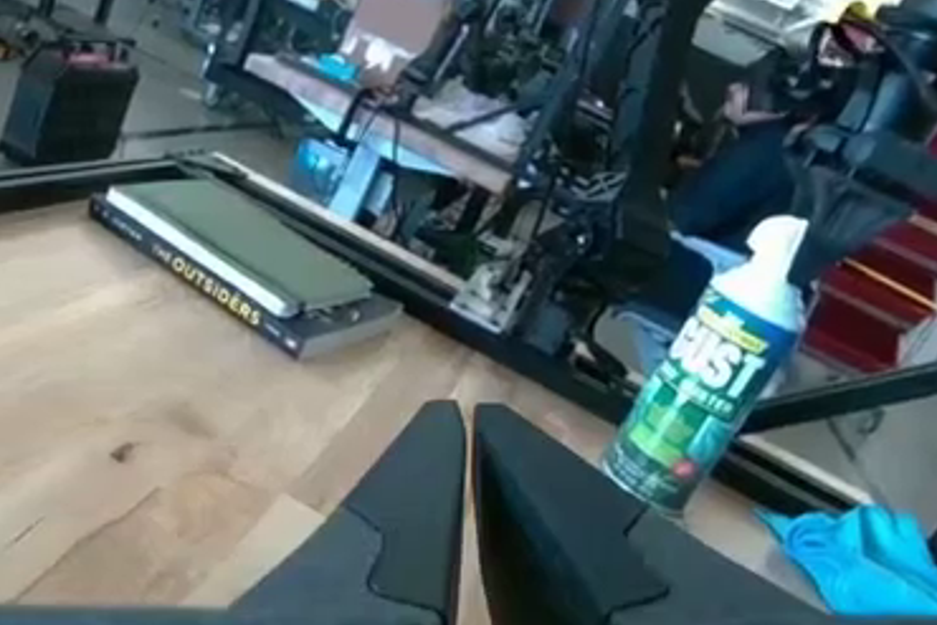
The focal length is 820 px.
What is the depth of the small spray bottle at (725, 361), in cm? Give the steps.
Actual size ~ 6.9 cm
Edge pixels: (680, 331), (766, 388)
Size in pixels = sqrt((766 - 680)**2 + (388 - 331)**2) = 103 px
Distance from the camera = focal length * actual size / size in pixels = 820 * 6.9 / 103 = 54.9 cm
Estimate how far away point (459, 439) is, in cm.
9.2
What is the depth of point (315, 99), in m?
2.31
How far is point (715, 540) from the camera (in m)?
0.58
